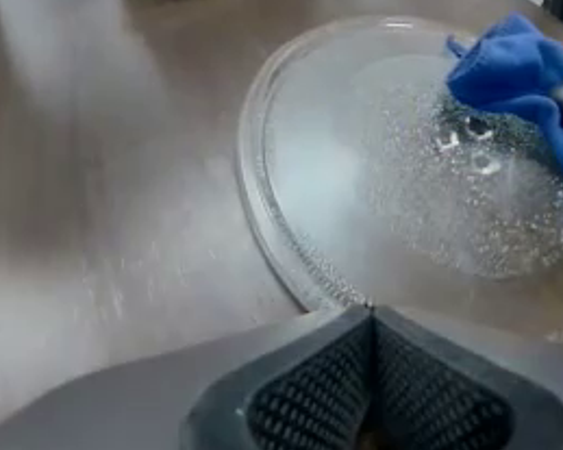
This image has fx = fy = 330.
what is distance of the cloth at pixel (531, 79) to the camera 0.146 meters.
What distance is the spot at (555, 59) from the camera at? That's 0.140 meters.
Is it the case that the spot at (127, 257) is closer to the camera than the spot at (168, 135)? (Y/N) Y.
What's the z-distance of the spot at (140, 242) from the camera? About 0.138 meters.
distance camera the spot at (83, 220) Looks like 0.141 meters.
What distance separates the spot at (561, 257) from the camera? Its depth is about 0.131 meters.
